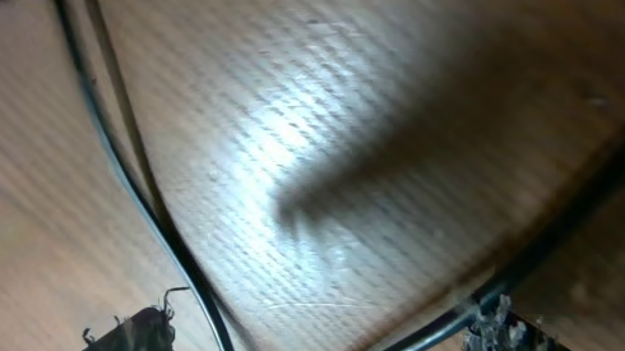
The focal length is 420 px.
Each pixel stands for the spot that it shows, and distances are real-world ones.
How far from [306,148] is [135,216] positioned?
7.1 cm

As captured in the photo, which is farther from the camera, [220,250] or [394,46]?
[220,250]

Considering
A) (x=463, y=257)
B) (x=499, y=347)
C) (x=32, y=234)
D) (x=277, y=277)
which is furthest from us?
(x=32, y=234)

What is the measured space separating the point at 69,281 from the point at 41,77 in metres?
0.09

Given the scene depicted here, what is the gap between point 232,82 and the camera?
0.343ft

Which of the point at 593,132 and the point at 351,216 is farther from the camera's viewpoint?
the point at 351,216

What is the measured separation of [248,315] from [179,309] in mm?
31

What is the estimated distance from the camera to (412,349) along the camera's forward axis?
11.3 centimetres

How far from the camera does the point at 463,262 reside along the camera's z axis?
98 millimetres

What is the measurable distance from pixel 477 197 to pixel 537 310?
1.24 inches

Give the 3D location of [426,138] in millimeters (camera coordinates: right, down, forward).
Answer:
(25, -8, 91)

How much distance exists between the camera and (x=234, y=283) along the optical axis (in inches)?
5.20

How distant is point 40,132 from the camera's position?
5.58 inches

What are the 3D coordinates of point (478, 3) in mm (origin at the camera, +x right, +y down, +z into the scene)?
(31, -32, 78)

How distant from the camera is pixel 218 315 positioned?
14.1cm

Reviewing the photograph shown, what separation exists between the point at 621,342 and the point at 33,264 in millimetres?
211

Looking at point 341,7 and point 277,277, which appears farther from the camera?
point 277,277

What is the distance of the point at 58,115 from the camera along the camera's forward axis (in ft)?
0.44

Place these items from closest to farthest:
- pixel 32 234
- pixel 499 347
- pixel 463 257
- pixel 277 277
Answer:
1. pixel 499 347
2. pixel 463 257
3. pixel 277 277
4. pixel 32 234

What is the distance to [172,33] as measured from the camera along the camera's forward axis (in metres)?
0.11

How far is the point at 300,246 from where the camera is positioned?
116 millimetres

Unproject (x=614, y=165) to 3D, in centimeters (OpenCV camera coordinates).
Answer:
(5.7, -0.2, 7.9)

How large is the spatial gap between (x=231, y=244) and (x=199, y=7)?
66mm
